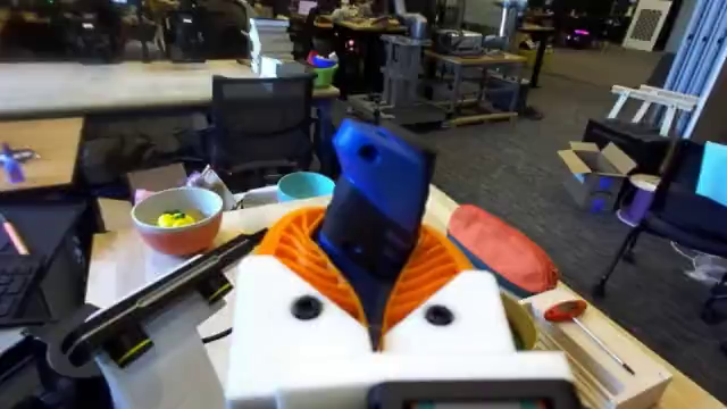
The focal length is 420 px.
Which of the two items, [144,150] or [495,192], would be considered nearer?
[144,150]

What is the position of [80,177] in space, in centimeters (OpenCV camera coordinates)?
(-84.0, -6.1, 120.8)

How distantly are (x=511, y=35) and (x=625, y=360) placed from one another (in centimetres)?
442.8

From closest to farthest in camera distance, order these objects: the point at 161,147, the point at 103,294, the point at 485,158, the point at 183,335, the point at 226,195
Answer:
the point at 183,335 → the point at 103,294 → the point at 226,195 → the point at 161,147 → the point at 485,158

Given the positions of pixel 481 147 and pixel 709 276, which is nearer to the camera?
pixel 709 276

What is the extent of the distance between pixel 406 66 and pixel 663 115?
2265 millimetres

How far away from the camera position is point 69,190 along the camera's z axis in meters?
1.115

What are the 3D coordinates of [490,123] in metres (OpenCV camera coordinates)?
(1.397, -0.867, 4.771)

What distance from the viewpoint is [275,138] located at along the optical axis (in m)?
1.916

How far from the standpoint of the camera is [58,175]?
3.728 ft

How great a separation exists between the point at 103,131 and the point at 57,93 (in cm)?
39.8

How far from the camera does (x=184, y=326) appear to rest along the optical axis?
0.849 feet

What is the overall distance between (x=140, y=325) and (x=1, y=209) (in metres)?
0.787

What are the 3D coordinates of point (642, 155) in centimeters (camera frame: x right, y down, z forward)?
(195.5, -31.2, 296.1)

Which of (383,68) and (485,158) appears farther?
(383,68)

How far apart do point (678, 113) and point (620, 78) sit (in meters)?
3.716

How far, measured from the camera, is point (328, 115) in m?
2.322

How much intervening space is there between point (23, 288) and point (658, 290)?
2.687 metres

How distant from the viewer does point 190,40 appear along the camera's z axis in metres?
2.374

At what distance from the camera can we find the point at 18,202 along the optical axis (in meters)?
0.802

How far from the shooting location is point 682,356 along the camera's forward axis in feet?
6.082

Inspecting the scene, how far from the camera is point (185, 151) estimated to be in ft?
6.986

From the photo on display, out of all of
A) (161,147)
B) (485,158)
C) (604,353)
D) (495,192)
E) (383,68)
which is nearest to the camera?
(604,353)
